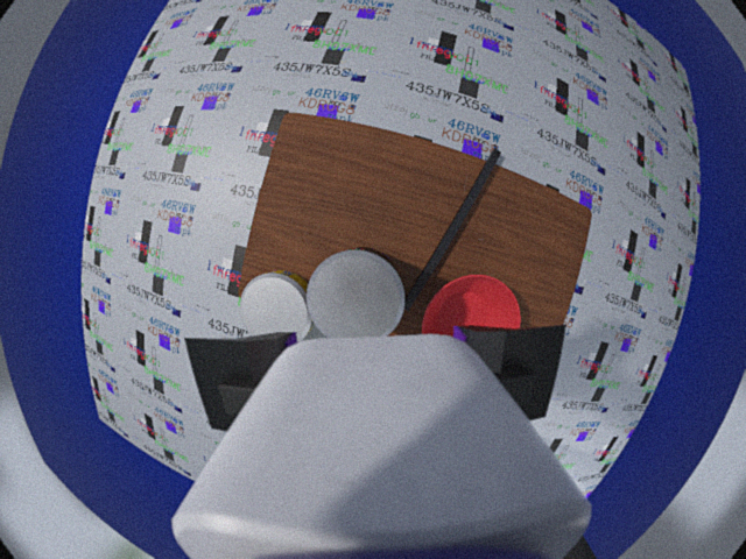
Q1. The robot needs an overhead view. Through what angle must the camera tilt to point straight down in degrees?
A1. 8

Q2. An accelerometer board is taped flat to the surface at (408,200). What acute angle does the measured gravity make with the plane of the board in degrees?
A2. 90

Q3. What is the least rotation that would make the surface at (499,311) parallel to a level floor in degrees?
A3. 56

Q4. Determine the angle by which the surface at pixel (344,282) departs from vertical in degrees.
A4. 90

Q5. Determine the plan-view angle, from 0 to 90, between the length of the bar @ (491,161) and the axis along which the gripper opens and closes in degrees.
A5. 57

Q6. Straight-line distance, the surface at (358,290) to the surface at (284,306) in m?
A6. 0.117

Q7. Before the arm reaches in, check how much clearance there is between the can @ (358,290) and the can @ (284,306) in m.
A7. 0.020

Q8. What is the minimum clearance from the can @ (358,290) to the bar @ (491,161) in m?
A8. 0.013

